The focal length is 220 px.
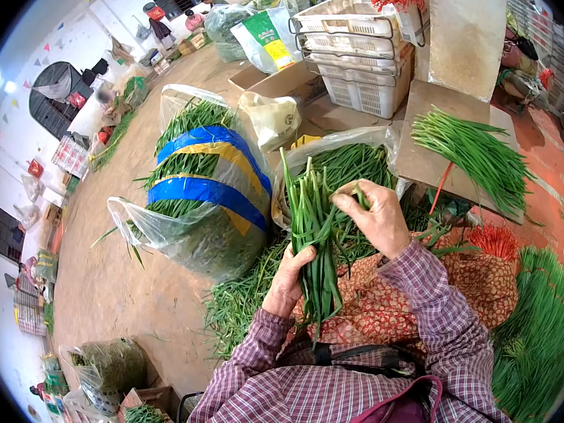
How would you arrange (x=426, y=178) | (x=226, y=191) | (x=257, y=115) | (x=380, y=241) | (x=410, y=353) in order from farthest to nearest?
(x=257, y=115)
(x=226, y=191)
(x=426, y=178)
(x=410, y=353)
(x=380, y=241)

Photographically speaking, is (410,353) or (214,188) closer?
(410,353)

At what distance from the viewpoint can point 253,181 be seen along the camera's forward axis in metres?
0.693

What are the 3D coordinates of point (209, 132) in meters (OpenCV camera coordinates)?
(-0.209, -0.227, 0.569)

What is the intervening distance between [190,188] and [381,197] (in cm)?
45.1

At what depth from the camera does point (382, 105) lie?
92.0cm

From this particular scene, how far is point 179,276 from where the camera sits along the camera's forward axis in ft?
3.491

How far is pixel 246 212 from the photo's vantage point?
0.664 meters

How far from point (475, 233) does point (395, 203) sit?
0.735 meters

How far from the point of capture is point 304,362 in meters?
0.356

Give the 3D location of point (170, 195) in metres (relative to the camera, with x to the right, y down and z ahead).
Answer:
(-0.301, -0.043, 0.531)

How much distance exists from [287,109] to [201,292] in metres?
0.959

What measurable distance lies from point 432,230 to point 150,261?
1.486 m

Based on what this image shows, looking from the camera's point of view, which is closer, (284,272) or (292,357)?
(284,272)

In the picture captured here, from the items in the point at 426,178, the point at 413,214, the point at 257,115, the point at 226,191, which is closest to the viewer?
the point at 426,178

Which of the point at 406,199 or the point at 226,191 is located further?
the point at 406,199

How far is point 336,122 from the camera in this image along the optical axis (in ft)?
3.639

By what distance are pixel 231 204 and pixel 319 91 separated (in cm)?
98.9

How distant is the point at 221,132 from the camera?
1.934ft

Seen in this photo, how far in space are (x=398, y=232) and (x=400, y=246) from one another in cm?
1.8

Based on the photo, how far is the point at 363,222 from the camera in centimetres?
26.4

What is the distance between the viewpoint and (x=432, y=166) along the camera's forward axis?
44.8cm

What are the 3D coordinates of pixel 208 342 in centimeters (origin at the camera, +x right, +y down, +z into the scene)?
(-35.5, 61.9, 84.6)
